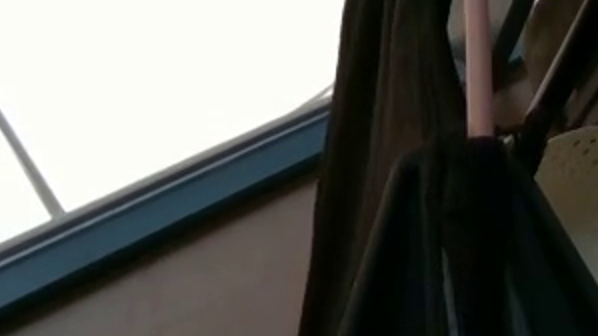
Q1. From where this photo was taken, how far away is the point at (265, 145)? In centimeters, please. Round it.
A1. 138

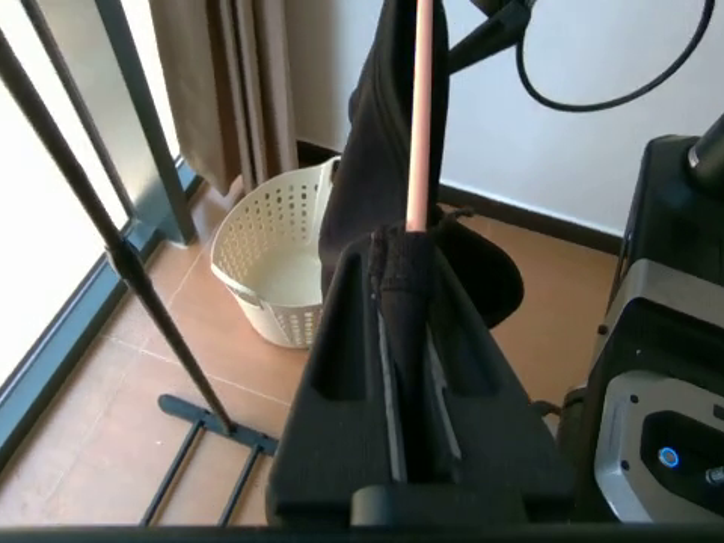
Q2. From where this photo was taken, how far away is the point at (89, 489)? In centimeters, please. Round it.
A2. 111

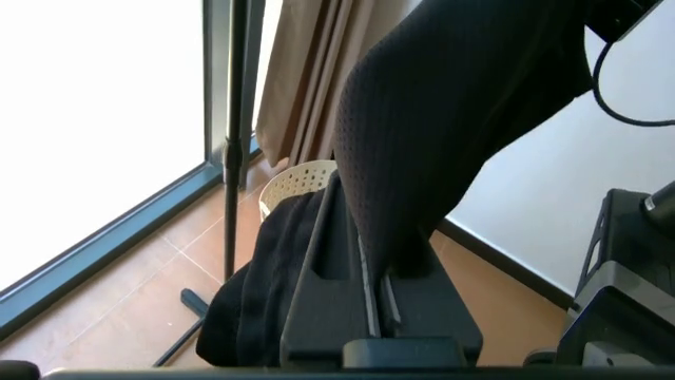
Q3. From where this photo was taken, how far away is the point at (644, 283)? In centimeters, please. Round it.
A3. 45

